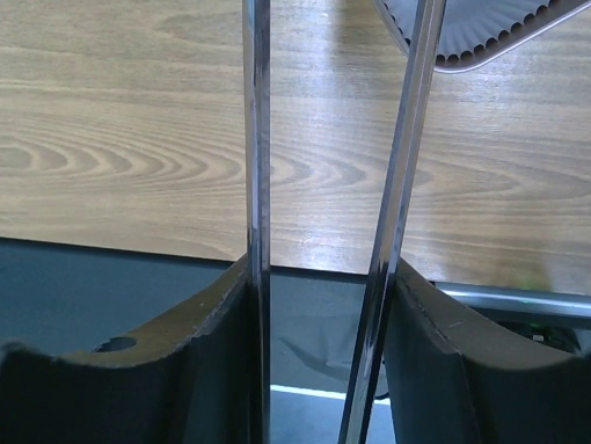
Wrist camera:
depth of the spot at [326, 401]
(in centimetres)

36.2

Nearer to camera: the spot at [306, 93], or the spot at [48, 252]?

spot at [306, 93]

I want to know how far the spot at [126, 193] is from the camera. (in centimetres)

28.4

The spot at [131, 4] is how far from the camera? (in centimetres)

21.8

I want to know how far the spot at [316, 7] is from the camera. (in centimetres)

20.3

